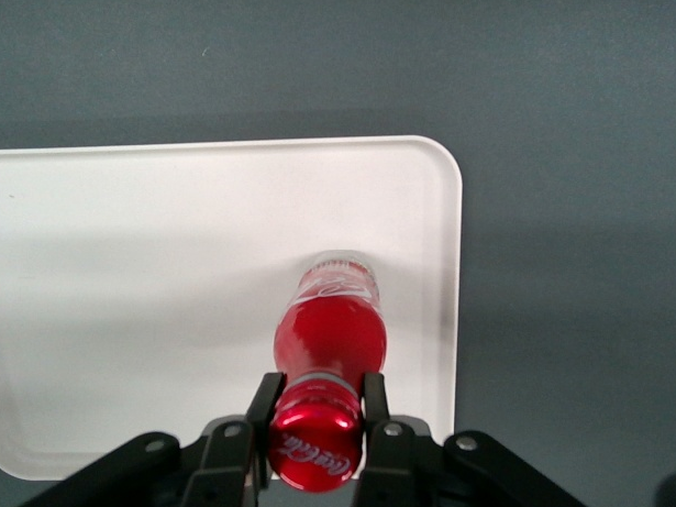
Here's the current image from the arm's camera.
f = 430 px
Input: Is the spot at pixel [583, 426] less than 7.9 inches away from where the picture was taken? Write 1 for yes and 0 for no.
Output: 0
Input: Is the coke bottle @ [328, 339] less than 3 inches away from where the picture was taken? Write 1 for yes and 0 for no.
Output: 0
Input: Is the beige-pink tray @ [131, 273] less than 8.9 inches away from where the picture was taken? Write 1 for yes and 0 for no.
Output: 0
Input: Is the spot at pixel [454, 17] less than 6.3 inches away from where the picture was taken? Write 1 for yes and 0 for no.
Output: 0
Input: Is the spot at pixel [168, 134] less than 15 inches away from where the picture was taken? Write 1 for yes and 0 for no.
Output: 1
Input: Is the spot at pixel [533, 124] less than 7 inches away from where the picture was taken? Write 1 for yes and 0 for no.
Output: 0
